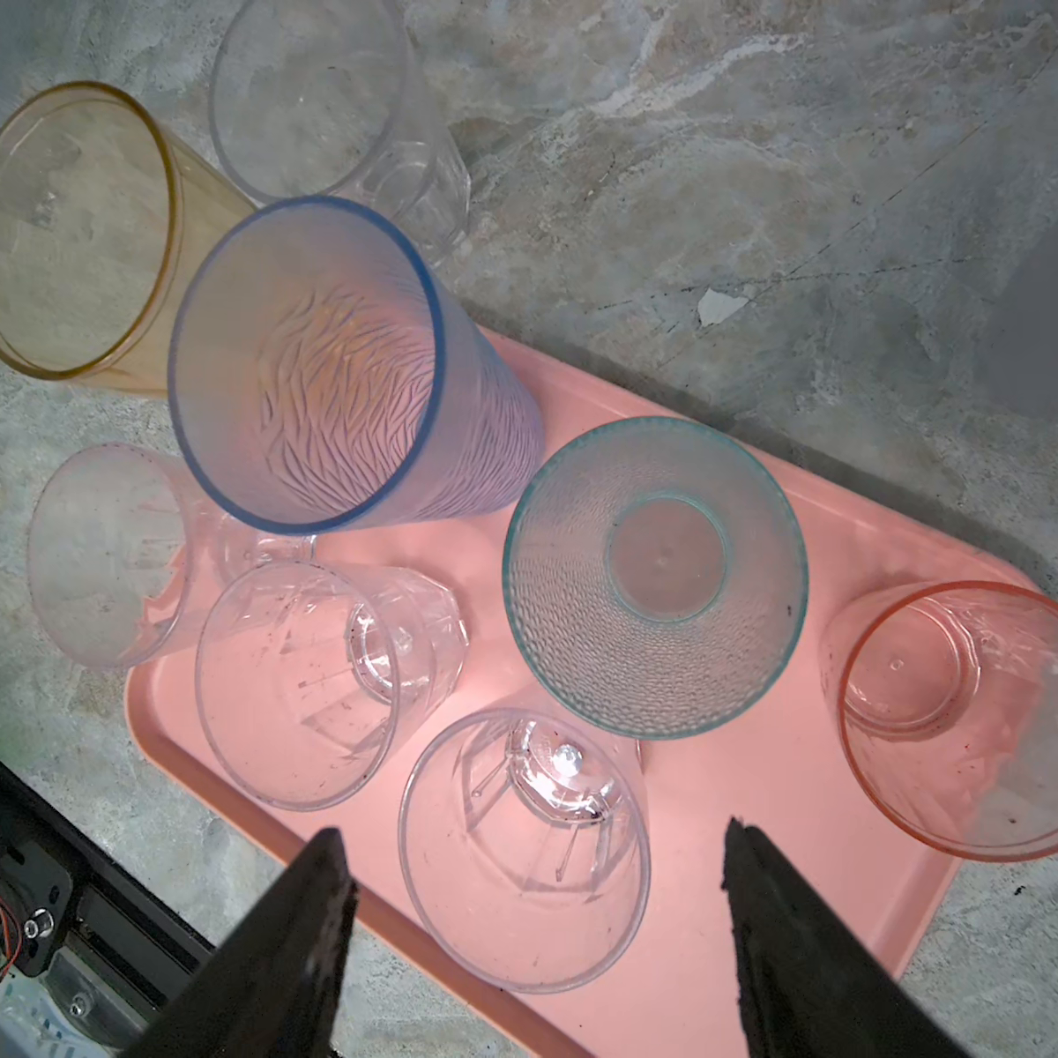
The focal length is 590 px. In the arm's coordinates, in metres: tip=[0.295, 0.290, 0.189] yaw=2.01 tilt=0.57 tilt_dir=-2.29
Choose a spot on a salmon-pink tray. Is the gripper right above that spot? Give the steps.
Salmon-pink tray: pixel (765, 769)
Going straight down, the gripper lands at: (627, 663)
Error right in the picture ≈ 0.059 m
Error up in the picture ≈ -0.040 m
Picture right, in the arm's axes = (cos(yaw), sin(yaw)) = (cos(2.01), sin(2.01)) = (-0.425, 0.905)
Picture up, in the arm's axes = (-sin(yaw), cos(yaw)) = (-0.905, -0.425)
Move = error right * picture right + error up * picture up = 0.059 * (-0.425, 0.905) + (-0.040) * (-0.905, -0.425) = (0.011, 0.070) m
Goal = tip + move = (0.295, 0.290) + (0.011, 0.070) = (0.306, 0.360) m
Distance to move = sqrt(0.011^2 + 0.070^2) = 0.071 m
Lined up (within 0.02 m)? 0.071 >= 0.02, so no
